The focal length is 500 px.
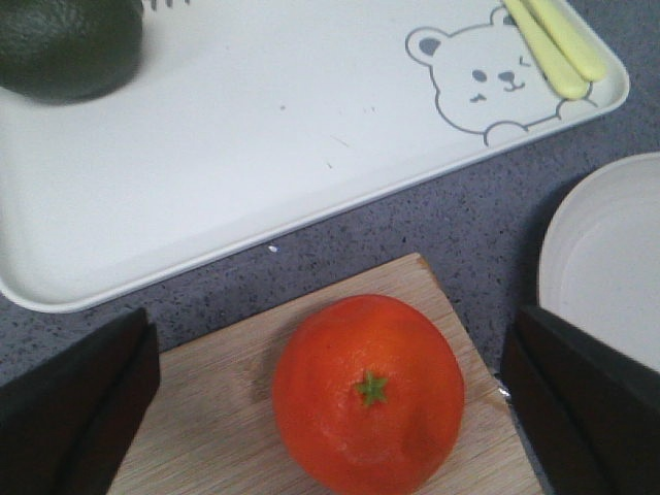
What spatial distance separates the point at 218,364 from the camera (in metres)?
0.219

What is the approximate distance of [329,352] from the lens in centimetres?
17.7

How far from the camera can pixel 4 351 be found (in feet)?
0.742

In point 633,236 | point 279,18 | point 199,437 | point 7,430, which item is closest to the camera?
point 7,430

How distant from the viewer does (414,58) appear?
1.089ft

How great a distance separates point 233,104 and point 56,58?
0.303 feet

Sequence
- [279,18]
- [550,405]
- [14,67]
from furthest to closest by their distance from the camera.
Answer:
[279,18]
[14,67]
[550,405]

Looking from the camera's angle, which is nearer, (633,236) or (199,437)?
(199,437)

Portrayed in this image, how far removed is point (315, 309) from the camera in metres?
0.233

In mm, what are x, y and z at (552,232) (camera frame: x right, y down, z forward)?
(112, 4, 258)

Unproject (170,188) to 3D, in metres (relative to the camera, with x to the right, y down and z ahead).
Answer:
(-0.085, -0.019, 0.269)

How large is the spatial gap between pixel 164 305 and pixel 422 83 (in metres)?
0.205

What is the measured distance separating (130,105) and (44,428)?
10.06 inches

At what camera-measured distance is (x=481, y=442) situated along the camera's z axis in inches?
8.52

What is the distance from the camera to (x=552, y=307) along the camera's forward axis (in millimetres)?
250

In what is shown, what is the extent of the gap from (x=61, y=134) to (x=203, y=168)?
8.0 cm

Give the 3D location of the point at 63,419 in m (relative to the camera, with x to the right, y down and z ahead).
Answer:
(-0.037, 0.027, 0.071)

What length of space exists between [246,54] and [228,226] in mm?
123

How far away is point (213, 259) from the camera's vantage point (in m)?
0.244

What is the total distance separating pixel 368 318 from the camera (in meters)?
0.183

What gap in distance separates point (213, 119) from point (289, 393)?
173 mm

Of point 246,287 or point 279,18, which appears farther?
point 279,18

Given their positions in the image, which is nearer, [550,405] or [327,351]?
[550,405]
